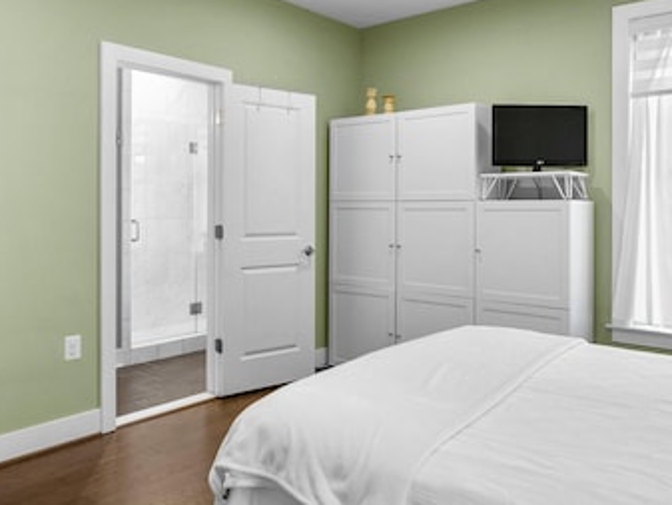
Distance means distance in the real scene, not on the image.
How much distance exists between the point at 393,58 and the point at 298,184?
1.41 m

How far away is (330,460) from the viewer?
4.89ft

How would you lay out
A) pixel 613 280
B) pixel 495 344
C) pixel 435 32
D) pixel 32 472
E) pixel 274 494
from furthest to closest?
1. pixel 435 32
2. pixel 613 280
3. pixel 32 472
4. pixel 495 344
5. pixel 274 494

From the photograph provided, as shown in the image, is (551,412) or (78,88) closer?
(551,412)

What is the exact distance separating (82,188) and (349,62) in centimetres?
266

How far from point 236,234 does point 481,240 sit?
1.59 m

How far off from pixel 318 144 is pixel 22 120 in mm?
2338

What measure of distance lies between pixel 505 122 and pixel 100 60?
252 cm

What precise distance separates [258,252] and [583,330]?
210 centimetres

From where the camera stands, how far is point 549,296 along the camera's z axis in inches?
152

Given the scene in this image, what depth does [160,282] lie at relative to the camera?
5.45m

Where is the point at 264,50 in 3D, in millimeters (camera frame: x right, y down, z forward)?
(-514, -1431, 4308)

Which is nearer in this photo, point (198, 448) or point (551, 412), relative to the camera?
point (551, 412)

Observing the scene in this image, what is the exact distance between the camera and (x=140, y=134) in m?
5.19

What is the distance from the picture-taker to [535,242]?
12.8 ft

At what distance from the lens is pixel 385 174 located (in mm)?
4521

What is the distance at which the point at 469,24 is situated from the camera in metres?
4.53

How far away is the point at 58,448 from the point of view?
10.5 ft

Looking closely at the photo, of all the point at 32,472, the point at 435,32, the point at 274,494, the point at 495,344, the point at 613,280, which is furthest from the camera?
the point at 435,32

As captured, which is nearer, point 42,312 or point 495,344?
point 495,344

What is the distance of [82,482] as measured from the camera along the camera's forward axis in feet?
9.25

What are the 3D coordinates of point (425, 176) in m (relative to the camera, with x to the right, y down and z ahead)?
(0.61, -0.53, 4.31)

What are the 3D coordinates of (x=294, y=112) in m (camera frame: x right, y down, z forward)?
(-0.31, -1.00, 4.38)
